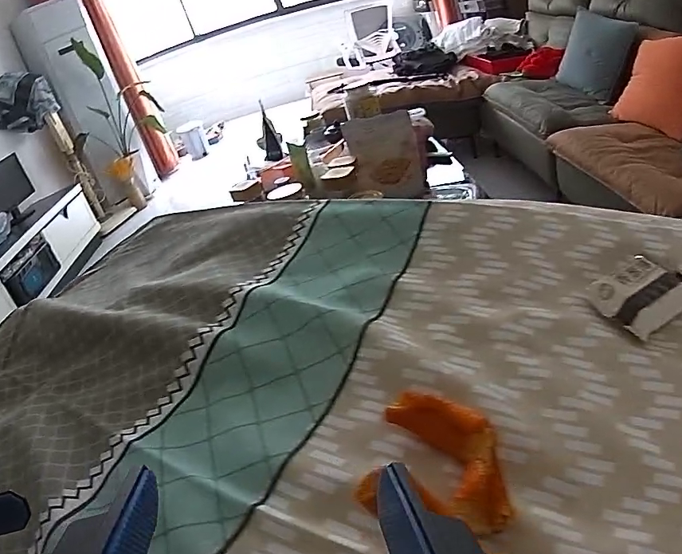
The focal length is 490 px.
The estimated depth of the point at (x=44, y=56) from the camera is 2.655 m.
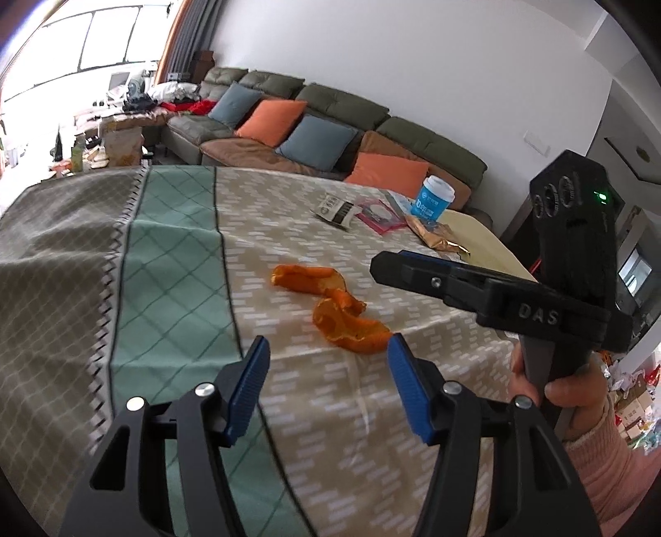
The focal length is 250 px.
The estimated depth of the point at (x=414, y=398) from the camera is 0.079 m.
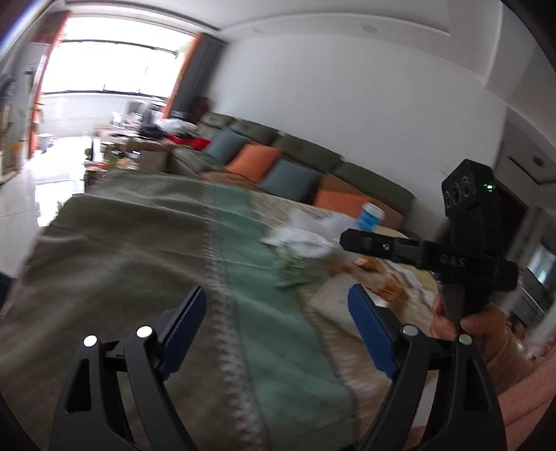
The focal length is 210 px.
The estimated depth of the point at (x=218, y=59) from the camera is 2.727 m.
